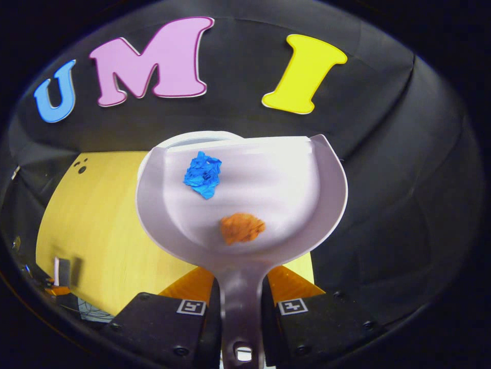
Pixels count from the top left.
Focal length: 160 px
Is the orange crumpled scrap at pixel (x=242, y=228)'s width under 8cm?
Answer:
yep
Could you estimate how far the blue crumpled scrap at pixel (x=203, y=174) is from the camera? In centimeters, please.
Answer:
17.4
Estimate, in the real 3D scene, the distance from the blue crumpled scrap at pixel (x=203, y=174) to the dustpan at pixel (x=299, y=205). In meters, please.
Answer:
0.109
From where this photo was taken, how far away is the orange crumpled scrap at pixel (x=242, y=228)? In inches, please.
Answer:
6.1
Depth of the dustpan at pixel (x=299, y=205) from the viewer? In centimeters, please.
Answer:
15.9
